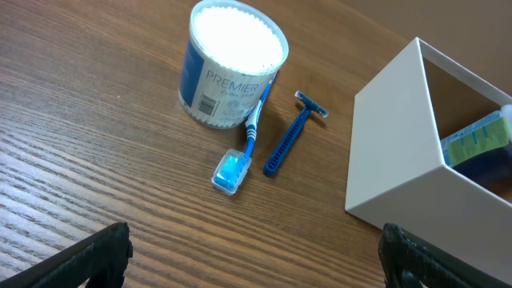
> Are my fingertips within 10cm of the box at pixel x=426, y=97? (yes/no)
no
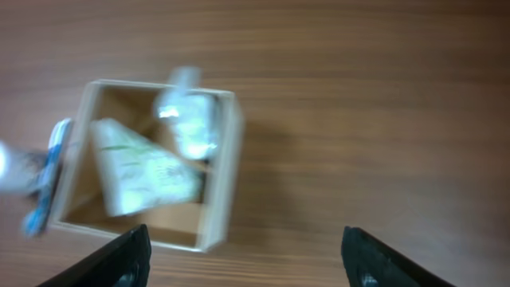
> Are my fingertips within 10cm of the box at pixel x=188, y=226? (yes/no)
no
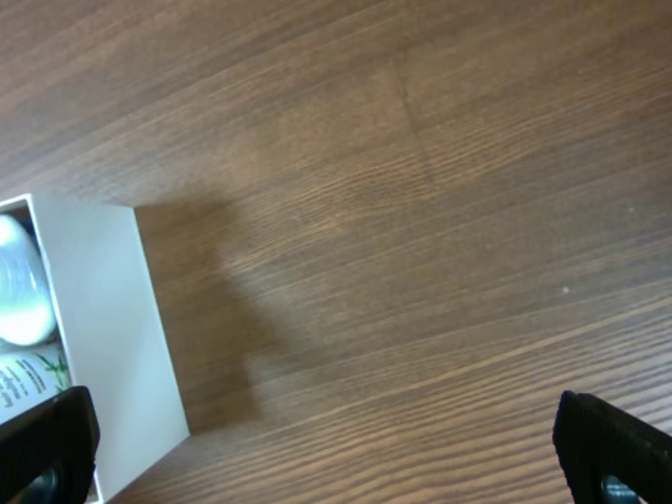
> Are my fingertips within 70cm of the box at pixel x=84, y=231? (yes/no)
yes
